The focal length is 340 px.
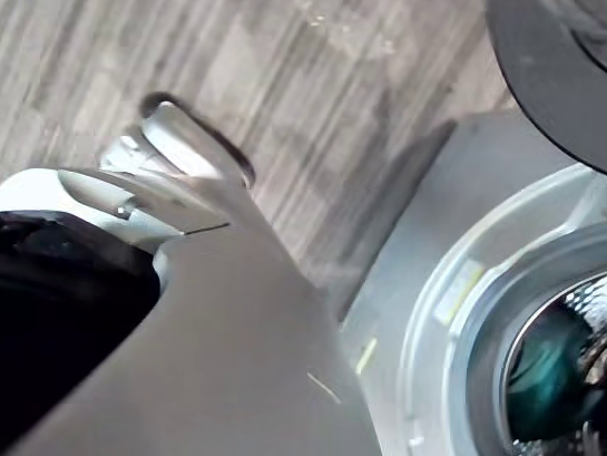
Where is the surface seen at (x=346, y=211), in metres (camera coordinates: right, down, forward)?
(0.088, -0.033, 0.677)

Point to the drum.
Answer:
(575, 423)

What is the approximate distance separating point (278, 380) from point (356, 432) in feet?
0.074

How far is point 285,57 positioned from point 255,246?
57.5 cm

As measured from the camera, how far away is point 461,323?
1.300 ft

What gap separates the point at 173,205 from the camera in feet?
0.416

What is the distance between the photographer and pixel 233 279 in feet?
0.321

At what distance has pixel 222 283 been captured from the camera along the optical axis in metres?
0.095

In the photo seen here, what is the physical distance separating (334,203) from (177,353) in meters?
0.615

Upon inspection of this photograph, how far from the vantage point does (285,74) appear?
61.8 centimetres

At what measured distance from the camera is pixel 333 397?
7.7cm

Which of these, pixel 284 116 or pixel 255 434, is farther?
pixel 284 116

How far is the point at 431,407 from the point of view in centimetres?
41.0

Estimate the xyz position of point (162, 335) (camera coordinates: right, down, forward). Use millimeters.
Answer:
(-30, 23, 71)

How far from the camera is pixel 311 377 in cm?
7.9

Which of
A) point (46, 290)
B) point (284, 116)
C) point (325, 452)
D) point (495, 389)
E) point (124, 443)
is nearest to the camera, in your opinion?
point (124, 443)

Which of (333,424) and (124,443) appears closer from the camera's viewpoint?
(124,443)

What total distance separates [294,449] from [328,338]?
0.119 feet
